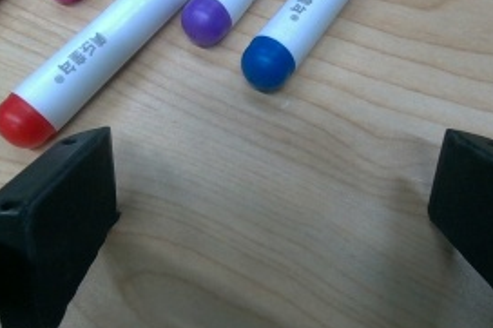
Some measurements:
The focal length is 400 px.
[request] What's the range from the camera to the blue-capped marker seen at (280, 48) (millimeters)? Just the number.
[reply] 107
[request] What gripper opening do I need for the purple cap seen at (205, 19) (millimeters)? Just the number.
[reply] 14
